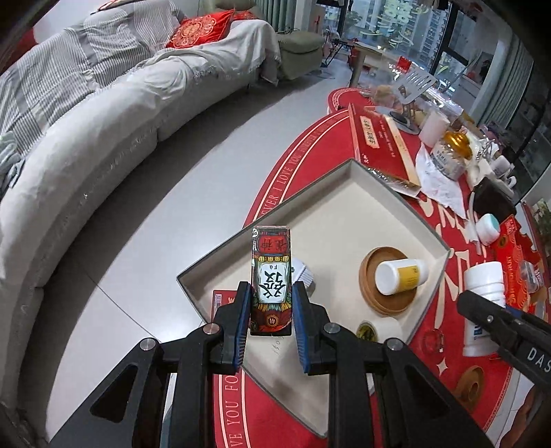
> closest to cam between the tipped yellow-labelled bottle and the red card box?
red card box
> I'm curious how long the red card box is. In m, please. No need to be exact.
0.07
> Between the tray and the wooden coaster, what's closest to the camera?
wooden coaster
